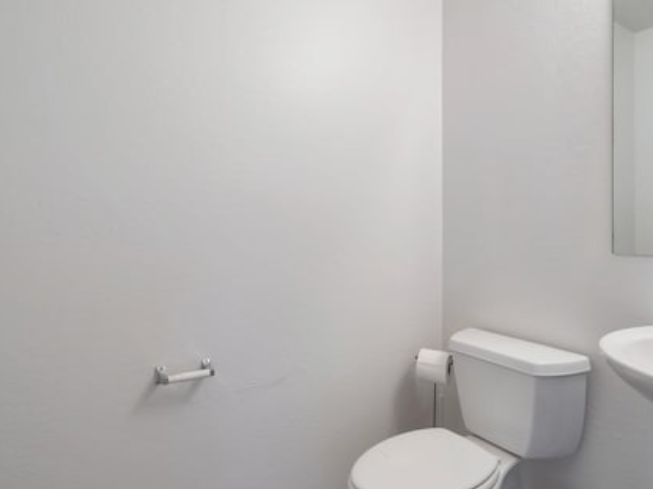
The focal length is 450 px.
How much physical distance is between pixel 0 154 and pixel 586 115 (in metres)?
1.65

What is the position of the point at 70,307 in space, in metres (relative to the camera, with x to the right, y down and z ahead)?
(-0.68, 0.17, 1.25)

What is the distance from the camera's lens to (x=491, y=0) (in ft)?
5.50

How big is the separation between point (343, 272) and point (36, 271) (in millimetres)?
940

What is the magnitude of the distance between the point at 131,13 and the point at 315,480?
64.5 inches

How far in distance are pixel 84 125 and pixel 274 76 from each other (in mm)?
597

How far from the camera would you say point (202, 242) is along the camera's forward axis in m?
1.42

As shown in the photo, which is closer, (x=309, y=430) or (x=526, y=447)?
(x=526, y=447)

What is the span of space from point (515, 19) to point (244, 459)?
181cm

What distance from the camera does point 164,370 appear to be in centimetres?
136

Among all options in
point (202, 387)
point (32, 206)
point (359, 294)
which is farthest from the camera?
point (359, 294)

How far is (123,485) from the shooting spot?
4.36 ft

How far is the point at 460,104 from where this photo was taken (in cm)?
182

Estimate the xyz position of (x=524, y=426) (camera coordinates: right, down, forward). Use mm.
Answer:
(617, 565, 1345)

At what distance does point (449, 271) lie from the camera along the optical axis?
1893mm

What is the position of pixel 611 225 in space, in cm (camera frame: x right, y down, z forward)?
(88, -6, 132)

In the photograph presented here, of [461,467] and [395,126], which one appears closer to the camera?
[461,467]

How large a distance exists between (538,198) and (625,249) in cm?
33

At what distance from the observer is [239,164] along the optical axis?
1477 millimetres

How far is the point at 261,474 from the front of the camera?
60.7 inches

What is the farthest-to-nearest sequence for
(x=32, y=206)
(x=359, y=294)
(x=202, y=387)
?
(x=359, y=294) > (x=202, y=387) > (x=32, y=206)

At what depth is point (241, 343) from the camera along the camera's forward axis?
1.50 meters

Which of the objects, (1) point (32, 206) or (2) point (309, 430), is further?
(2) point (309, 430)
